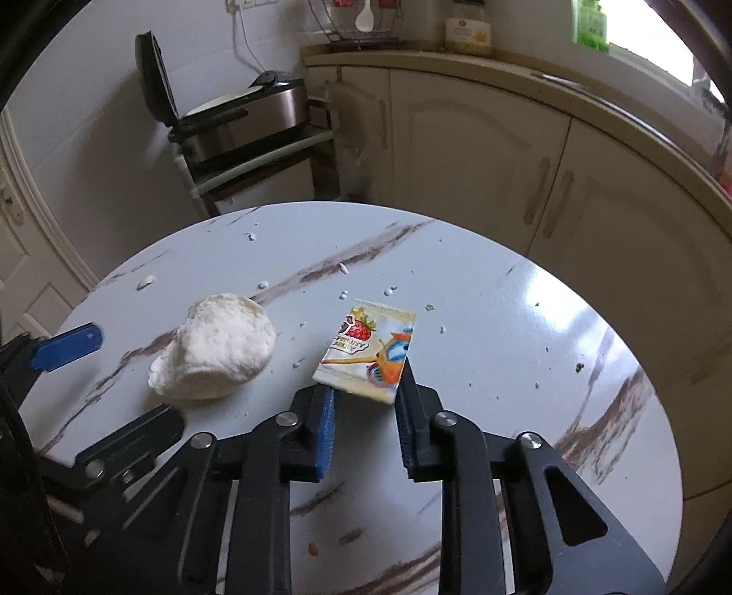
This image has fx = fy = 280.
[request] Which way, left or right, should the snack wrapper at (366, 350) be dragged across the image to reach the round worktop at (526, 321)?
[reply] right
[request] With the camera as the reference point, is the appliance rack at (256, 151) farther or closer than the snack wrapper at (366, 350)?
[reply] farther
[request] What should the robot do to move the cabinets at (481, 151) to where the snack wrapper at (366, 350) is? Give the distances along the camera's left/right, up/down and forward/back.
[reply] left by 23.4 cm, down by 30.6 cm, back by 36.6 cm
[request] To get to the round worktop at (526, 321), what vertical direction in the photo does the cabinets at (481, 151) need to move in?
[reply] down
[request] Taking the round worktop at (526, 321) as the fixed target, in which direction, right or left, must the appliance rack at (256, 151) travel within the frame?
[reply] right
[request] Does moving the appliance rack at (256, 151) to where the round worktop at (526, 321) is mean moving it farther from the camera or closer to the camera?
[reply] closer
